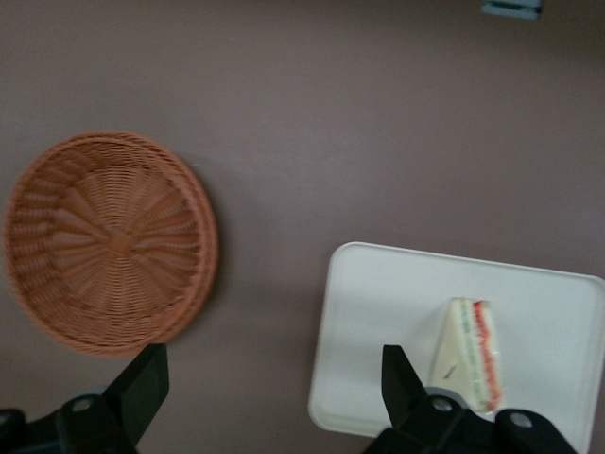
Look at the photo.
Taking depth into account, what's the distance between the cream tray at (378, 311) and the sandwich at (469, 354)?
4.8 inches.
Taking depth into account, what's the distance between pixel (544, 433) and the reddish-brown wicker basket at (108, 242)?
21.3 inches.
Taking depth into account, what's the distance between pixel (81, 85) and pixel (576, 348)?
30.7 inches.
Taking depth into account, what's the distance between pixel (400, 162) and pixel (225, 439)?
18.3 inches.
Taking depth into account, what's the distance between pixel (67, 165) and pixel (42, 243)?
4.6 inches.
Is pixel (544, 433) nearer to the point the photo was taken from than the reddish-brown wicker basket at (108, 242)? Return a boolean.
True
